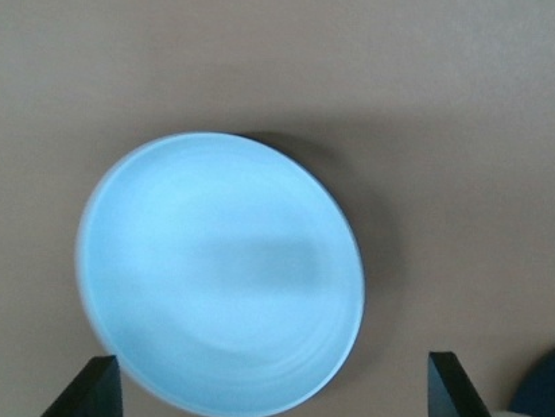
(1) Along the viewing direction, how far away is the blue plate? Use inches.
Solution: Along the camera's viewing axis, the blue plate is 14.6 in out.
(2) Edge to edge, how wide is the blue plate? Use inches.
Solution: The blue plate measures 7.9 in across.
